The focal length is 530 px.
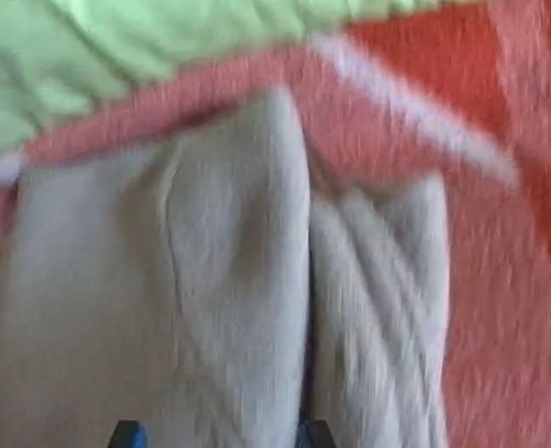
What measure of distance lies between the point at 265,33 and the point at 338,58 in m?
0.04

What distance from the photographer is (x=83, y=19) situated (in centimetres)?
25.3

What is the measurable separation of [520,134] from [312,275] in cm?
13.5

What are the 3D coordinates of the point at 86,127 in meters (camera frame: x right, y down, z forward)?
(-0.120, -0.065, 0.321)

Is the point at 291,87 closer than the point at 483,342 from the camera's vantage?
No

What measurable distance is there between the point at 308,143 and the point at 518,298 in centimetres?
13.0

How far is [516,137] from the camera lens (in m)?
0.24

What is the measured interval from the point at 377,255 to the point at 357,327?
32 millimetres

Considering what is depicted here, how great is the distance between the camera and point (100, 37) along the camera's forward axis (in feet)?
0.87

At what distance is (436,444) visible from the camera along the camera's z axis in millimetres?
158

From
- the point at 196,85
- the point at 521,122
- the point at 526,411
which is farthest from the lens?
the point at 196,85

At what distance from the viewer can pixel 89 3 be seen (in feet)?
0.81

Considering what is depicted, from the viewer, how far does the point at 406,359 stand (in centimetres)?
17.0

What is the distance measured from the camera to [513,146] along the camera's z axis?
235mm

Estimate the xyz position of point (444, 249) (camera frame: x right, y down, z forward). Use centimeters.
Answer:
(6.7, 0.9, 20.0)

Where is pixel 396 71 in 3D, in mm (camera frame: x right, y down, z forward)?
(63, -79, 258)

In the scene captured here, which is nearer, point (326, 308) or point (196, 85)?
point (326, 308)

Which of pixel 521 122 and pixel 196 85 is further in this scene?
pixel 196 85

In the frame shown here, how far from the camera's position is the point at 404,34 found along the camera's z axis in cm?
25.5

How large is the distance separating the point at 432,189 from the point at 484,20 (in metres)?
0.11

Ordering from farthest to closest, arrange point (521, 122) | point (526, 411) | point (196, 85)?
point (196, 85) > point (521, 122) > point (526, 411)

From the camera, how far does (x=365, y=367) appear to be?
163 millimetres

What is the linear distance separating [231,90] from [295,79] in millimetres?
36
